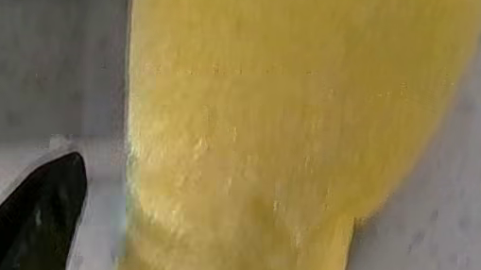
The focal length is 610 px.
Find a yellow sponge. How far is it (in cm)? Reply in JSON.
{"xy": [270, 126], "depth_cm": 10.3}
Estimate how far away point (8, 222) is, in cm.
9.3
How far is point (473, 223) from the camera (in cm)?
14.8
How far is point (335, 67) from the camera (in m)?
0.103
